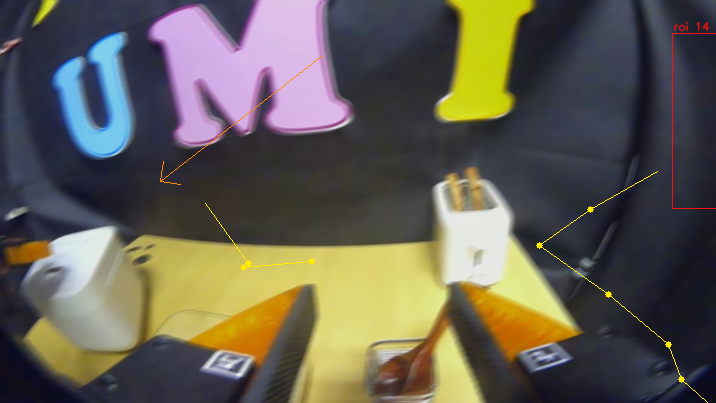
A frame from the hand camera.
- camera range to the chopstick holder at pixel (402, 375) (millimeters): 265
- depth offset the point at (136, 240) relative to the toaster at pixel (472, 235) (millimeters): 324
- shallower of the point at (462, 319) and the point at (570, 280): point at (462, 319)
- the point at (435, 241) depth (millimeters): 554
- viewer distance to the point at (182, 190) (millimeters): 580
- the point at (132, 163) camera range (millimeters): 509
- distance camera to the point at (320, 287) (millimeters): 548
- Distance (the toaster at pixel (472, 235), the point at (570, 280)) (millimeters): 414
